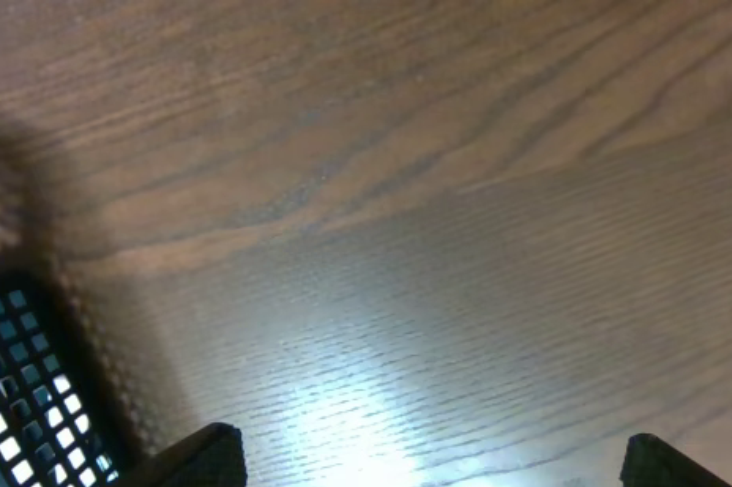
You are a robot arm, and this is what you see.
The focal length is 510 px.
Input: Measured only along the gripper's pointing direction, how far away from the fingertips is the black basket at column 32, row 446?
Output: 11.0 cm
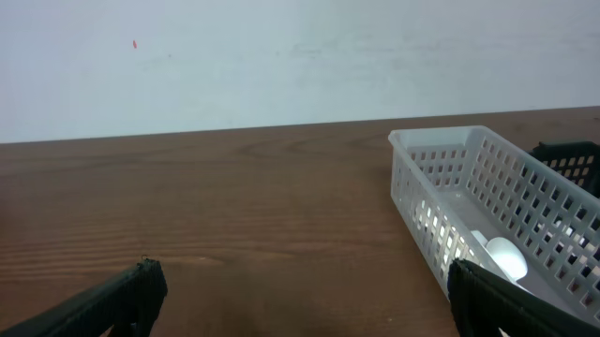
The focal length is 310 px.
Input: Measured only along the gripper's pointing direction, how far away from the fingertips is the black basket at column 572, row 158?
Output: 25.5 cm
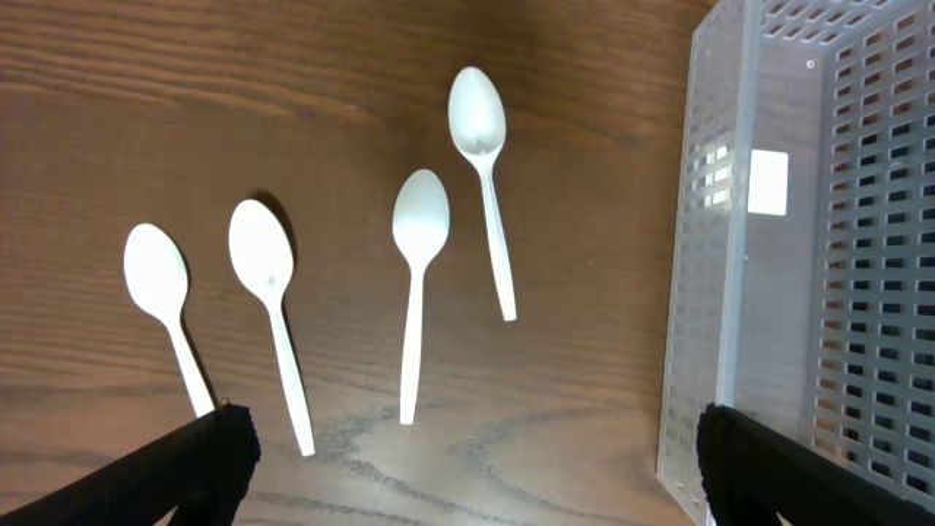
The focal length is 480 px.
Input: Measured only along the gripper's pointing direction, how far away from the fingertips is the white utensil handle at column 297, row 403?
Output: 16.6 cm
